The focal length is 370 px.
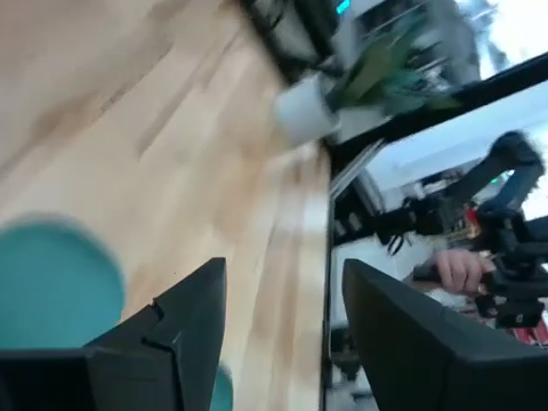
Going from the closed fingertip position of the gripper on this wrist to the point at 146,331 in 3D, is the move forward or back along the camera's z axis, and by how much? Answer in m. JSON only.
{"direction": "back", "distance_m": 0.048}

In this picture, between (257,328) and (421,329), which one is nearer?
(421,329)

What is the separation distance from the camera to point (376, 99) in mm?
554

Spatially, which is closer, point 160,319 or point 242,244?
point 160,319

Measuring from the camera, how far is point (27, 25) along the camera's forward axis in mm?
244

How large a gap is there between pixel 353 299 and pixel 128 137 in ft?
0.828

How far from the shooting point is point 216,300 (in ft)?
0.282

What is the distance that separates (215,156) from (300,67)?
0.359 m

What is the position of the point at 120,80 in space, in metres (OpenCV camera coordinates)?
(-0.131, -0.107, 0.308)

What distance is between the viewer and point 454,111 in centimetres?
69.1

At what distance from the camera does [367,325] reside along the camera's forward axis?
90mm

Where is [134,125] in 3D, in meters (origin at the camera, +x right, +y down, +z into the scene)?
(-0.117, -0.067, 0.304)

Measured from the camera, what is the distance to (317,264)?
54.0 cm

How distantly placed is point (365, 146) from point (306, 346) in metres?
0.453

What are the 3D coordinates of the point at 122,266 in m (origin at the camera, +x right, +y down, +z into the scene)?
(-0.104, 0.042, 0.246)

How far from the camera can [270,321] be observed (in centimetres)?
38.1

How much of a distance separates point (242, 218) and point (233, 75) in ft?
0.730

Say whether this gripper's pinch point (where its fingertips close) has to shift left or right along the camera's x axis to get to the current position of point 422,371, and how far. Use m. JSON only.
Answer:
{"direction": "right", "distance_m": 0.023}

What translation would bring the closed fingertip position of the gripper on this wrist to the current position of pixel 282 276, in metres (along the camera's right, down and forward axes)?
(0.006, 0.064, 0.326)

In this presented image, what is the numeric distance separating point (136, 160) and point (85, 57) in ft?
0.292

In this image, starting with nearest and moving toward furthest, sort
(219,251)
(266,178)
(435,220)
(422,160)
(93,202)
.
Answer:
(93,202) < (219,251) < (266,178) < (435,220) < (422,160)

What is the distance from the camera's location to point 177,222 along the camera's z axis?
31.0 cm

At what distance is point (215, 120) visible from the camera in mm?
426

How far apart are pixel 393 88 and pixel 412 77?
33 mm

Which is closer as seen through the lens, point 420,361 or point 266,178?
point 420,361

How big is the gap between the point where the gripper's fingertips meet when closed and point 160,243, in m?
0.197

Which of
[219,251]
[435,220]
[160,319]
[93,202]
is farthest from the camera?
[435,220]
